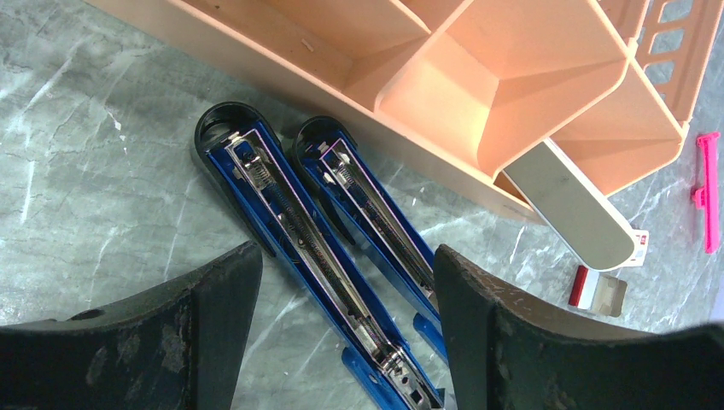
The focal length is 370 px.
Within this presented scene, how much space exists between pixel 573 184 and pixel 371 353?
0.442 feet

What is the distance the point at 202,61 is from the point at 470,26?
0.383 feet

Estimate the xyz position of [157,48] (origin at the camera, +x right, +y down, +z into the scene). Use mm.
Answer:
(-75, -59, 135)

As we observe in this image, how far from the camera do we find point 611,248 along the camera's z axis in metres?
0.189

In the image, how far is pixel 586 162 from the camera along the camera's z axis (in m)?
0.230

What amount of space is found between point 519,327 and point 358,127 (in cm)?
11.5

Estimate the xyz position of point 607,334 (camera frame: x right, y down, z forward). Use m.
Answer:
(0.041, 0.021, 0.061)

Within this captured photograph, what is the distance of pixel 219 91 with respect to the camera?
149 millimetres

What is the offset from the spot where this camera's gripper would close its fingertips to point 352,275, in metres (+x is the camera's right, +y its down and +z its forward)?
(0.002, 0.014, 0.020)

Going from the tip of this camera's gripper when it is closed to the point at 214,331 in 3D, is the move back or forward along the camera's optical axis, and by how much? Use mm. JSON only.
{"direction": "back", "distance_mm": 48}

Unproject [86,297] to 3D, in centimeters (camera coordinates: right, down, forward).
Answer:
(-10.0, 3.3, 13.3)

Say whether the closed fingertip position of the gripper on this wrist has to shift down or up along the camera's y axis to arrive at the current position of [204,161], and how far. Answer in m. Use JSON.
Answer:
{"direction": "up", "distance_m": 0.034}

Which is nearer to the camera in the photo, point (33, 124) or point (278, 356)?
point (33, 124)

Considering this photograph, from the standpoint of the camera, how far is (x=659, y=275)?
45.2cm

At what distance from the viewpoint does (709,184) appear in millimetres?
470

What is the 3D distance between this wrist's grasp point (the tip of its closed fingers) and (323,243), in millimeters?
14

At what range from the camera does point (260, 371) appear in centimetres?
17.5

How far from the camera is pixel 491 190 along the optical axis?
0.628 ft

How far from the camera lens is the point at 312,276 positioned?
15.9 cm

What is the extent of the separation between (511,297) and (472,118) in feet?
0.412

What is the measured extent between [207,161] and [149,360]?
7.8cm

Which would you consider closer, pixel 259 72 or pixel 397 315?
pixel 259 72

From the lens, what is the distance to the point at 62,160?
0.409 feet

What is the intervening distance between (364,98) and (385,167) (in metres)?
0.059

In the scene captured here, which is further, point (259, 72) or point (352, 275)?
point (352, 275)

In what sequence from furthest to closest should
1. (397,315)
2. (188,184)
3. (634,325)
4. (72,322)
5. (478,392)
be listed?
(634,325), (397,315), (188,184), (478,392), (72,322)

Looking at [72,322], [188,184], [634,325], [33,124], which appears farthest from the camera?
[634,325]
